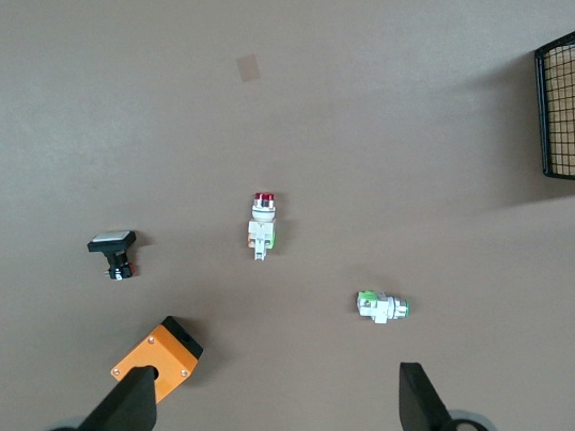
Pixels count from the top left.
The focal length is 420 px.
more distant: pixel (541,110) or pixel (268,406): Pixel (268,406)
real distance pixel (541,110) to pixel (270,168): 13 inches
sensor-to-pixel (154,274) distance: 22 inches
viewer distance to pixel (329,373): 23 inches
range to pixel (307,226): 21 inches
pixel (154,274)–pixel (329,373) distance: 11 inches
